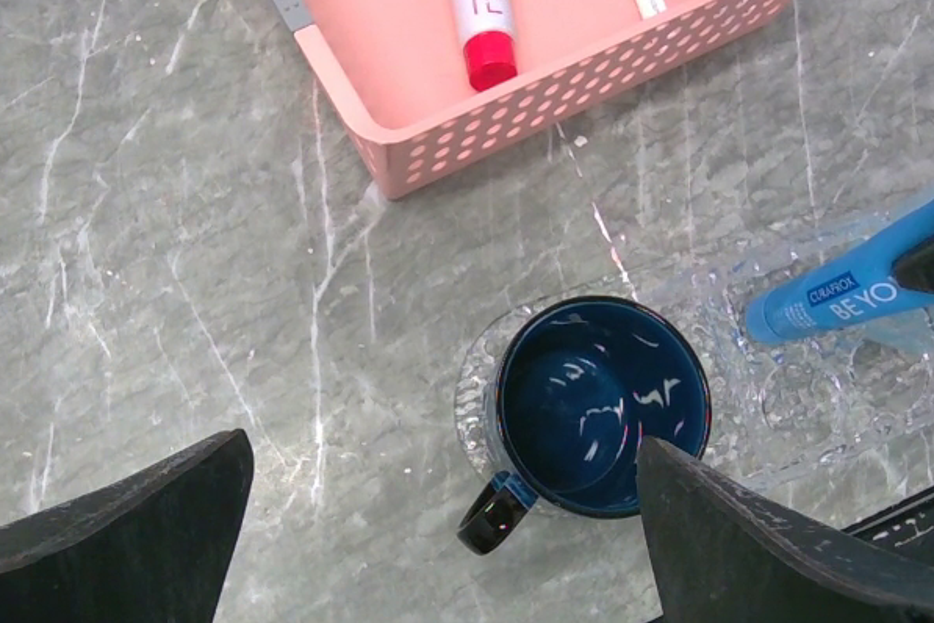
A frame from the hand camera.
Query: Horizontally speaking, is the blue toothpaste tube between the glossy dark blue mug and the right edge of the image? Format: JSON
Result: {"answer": "yes"}
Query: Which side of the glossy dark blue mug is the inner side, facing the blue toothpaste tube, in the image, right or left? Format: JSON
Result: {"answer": "right"}
